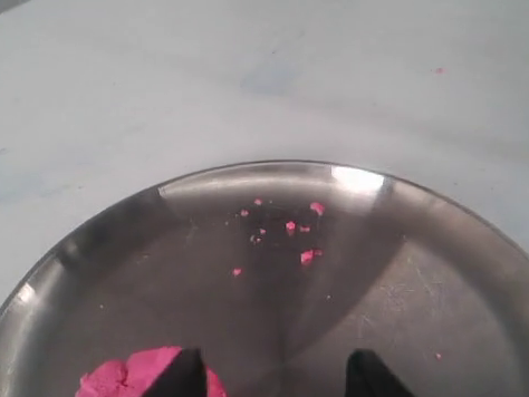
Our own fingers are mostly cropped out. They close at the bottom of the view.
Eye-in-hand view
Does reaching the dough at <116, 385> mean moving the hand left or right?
Left.
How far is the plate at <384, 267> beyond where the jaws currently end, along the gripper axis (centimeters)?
16 cm.
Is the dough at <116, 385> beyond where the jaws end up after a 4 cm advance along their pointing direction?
Yes.
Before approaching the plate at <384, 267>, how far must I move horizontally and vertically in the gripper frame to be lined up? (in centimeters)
Right: 6 cm, down: 4 cm.
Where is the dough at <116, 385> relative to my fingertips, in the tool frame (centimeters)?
Left: 6 cm, down: 6 cm, forward: 8 cm.
